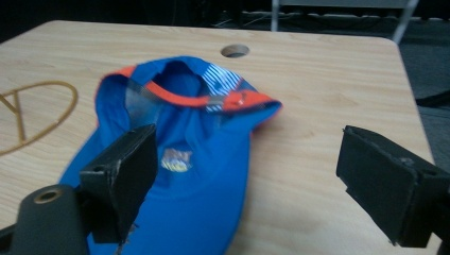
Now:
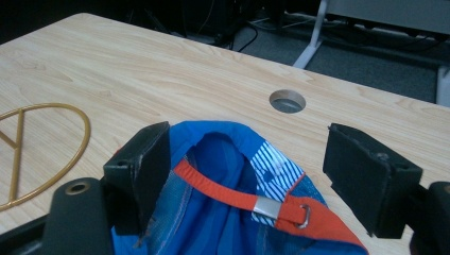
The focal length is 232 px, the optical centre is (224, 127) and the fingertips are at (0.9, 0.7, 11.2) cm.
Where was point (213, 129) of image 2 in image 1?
[172, 59]
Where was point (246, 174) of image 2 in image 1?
[202, 90]
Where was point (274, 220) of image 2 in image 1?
[222, 105]
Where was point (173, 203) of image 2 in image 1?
[149, 116]
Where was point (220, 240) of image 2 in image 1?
[185, 130]
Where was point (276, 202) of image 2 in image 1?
[223, 96]
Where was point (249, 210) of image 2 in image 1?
[204, 105]
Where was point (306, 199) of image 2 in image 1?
[244, 91]
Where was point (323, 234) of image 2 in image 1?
[253, 102]
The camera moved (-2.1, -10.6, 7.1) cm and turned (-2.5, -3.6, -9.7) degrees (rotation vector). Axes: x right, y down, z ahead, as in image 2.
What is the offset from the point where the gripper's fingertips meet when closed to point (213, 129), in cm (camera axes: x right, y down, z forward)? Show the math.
Match in image 1: (172, 59)
Lens distortion: small
With the camera's turn undone = (172, 59) rotated by (2.5, 3.6, 9.7) degrees = (199, 42)
Disparity in y = 42 - 129 = -87 px
Pixels from centre = 42 - 127 = -85 px
Depth = (focal length · move down - pixels from centre · move ahead) / disparity = (232 · (-10.6) - (-85) · 7.1) / (-87) = (-2459.2 - (-603.5)) / (-87) = -1855.7 / (-87) = 21.3 cm
Right of the camera = (x - centre x) · depth / focal length = (213 - 224) · 21.3 / 232 = -1.0 cm
Down from the camera = (y - centre y) · depth / focal length = (129 - 127) · 21.3 / 232 = 0.2 cm
From the fingertips = (right, down, depth) - fingertips = (-1.0, 0.2, 21.3) - (0.9, 0.7, 11.2) = (-1.9, -0.5, 10.1) cm
Would closing now pinch that exact spot? no
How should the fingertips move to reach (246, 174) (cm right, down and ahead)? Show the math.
Match in image 1: (202, 90)
Lens distortion: small
With the camera's turn undone = (202, 90) rotated by (2.5, 3.6, 9.7) degrees = (224, 78)
Disparity in y = 78 - 174 = -96 px
Pixels from centre = 78 - 127 = -49 px
Depth = (focal length · move down - pixels from centre · move ahead) / disparity = (232 · (-10.6) - (-49) · 7.1) / (-96) = (-2459.2 - (-347.9)) / (-96) = -2111.3 / (-96) = 22.0 cm
Right of the camera = (x - centre x) · depth / focal length = (246 - 224) · 22.0 / 232 = 2.1 cm
Down from the camera = (y - centre y) · depth / focal length = (174 - 127) · 22.0 / 232 = 4.5 cm
From the fingertips = (right, down, depth) - fingertips = (2.1, 4.5, 22.0) - (0.9, 0.7, 11.2) = (1.2, 3.8, 10.8) cm
Would closing now pinch that exact spot? no
